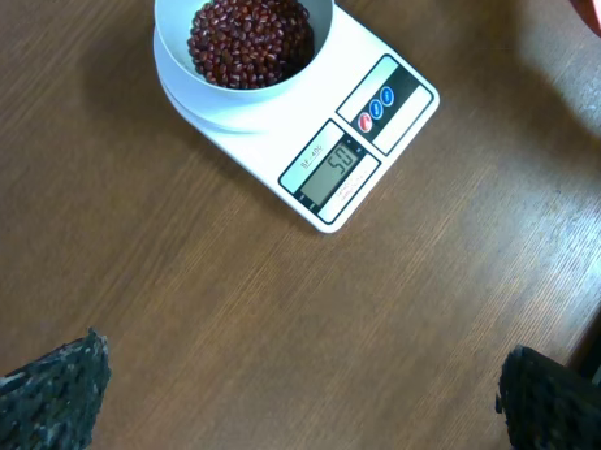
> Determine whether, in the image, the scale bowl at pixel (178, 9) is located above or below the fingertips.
Above.
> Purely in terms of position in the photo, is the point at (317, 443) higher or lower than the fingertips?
Lower.
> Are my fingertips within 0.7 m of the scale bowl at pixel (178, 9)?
Yes.
